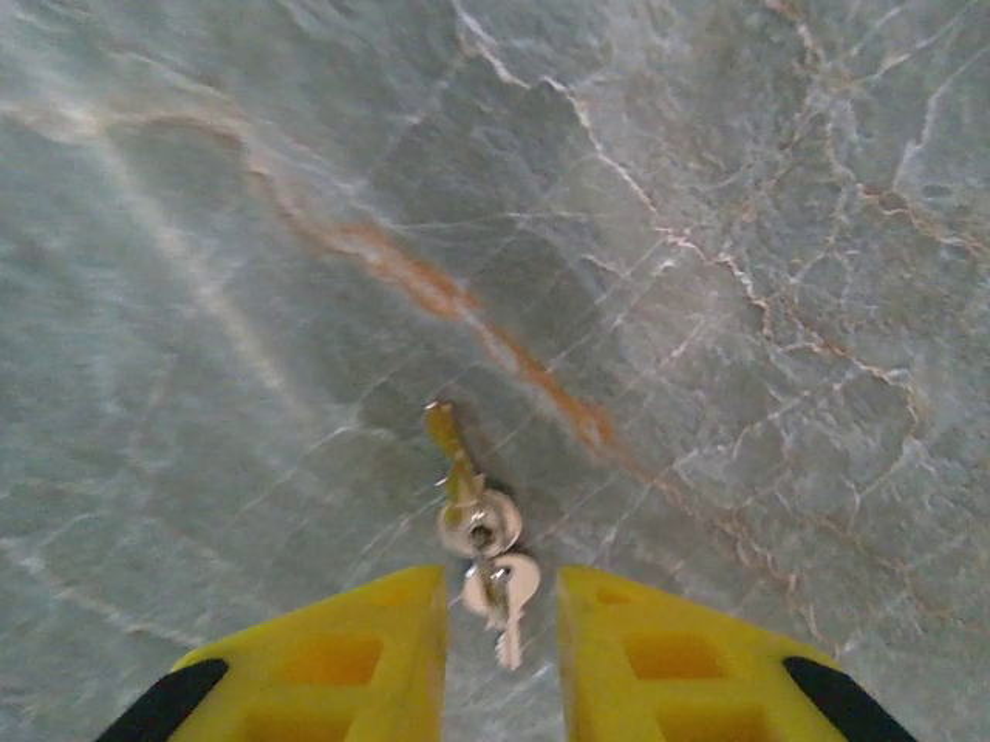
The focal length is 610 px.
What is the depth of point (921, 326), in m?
0.093
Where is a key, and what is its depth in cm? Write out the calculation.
Position in the image: (514, 578)
Edges: (464, 600), (521, 613)
Size in pixels = √((521 − 464)² + (613 − 600)²) = 58 px
True size ≈ 1.1 cm
Distance from the camera = focal length × true size ÷ size in pixels = 610 × 1.1 ÷ 58 = 11.6 cm
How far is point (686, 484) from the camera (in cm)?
10.3
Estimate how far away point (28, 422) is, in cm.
9.0
